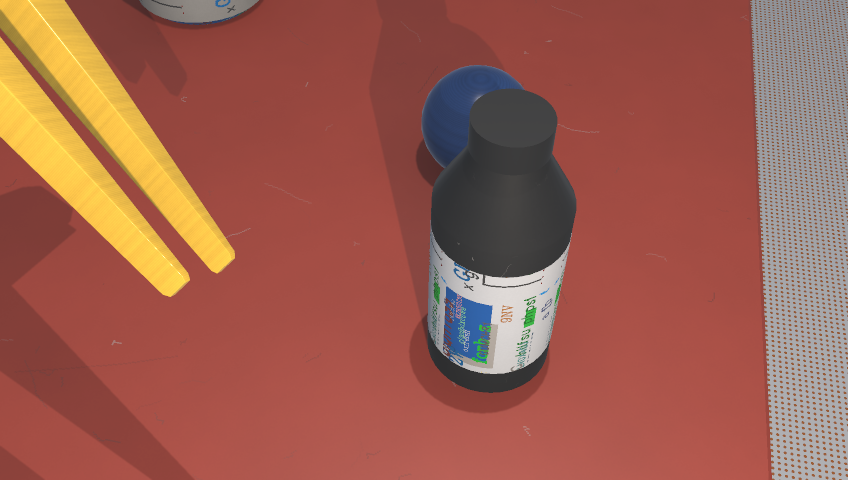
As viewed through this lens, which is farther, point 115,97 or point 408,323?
point 408,323

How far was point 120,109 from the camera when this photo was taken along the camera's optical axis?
0.291m

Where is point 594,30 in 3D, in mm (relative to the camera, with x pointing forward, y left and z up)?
(572, -103, 127)

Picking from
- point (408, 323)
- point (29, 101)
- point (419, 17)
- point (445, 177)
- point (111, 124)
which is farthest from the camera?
point (419, 17)

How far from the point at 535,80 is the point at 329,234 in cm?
16.2

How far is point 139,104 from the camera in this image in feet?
1.714

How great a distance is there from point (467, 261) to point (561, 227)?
0.036 m

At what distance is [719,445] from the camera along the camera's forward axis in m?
0.390

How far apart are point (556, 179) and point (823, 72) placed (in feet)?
5.791

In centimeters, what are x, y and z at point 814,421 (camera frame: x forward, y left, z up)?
(137.5, -56.9, -26.4)

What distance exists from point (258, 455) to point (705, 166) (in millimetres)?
274

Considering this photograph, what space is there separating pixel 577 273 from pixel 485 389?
0.265 feet

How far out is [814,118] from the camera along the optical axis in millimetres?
1808

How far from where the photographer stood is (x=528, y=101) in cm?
32.7

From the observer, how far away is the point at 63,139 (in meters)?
0.259

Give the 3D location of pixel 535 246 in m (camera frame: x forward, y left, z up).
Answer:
(0.335, -0.040, -0.002)

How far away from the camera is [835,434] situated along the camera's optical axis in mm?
1361

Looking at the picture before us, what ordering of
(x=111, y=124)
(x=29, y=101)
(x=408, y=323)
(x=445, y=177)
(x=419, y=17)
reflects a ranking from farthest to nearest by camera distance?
(x=419, y=17)
(x=408, y=323)
(x=445, y=177)
(x=111, y=124)
(x=29, y=101)

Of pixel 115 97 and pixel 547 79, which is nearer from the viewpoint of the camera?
pixel 115 97

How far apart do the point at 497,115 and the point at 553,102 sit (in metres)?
0.215

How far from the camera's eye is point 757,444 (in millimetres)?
390

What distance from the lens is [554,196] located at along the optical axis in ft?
1.099

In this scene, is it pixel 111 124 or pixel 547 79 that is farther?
pixel 547 79
